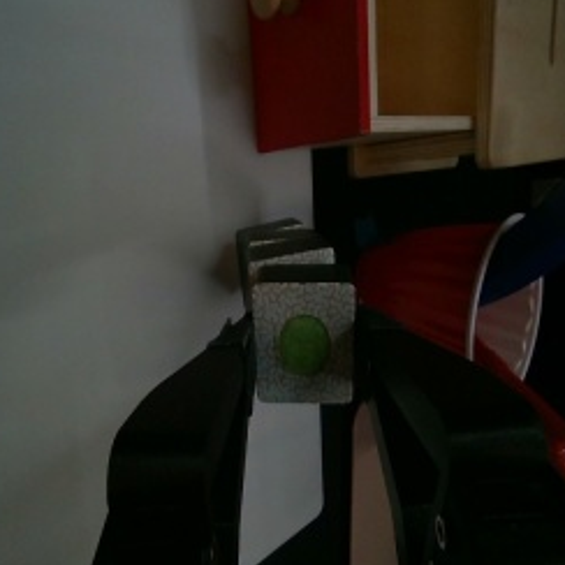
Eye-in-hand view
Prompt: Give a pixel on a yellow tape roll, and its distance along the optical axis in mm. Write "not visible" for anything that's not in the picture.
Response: not visible

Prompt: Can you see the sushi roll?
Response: Yes.

